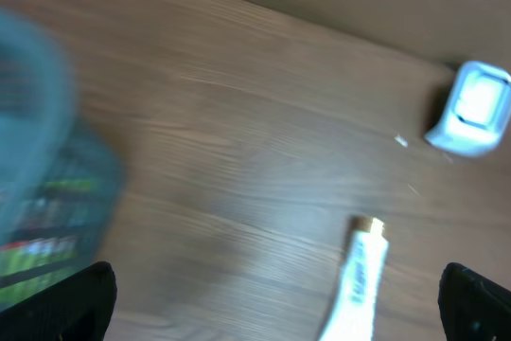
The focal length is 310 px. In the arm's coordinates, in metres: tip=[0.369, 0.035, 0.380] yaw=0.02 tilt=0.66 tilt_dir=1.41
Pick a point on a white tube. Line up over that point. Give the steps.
White tube: at (350, 321)
Where the gripper would land: (236, 241)
Offset right in the image: about 0.168 m
Offset up in the image: about -0.112 m
Image right, in the arm's axes = (cos(yaw), sin(yaw)) = (cos(0.02), sin(0.02)) = (1.000, 0.020)
Image up, in the arm's axes = (-sin(yaw), cos(yaw)) = (-0.020, 1.000)
Move = offset right * image right + offset up * image up = 0.168 * (1.000, 0.020) + (-0.112) * (-0.020, 1.000) = (0.170, -0.109) m
New position = tip + move = (0.369, 0.035) + (0.170, -0.109) = (0.539, -0.074) m
Length of the move = sqrt(0.170^2 + (-0.109)^2) = 0.202 m
Lined up before moving (within 0.02 m)? 0.202 >= 0.02, so no
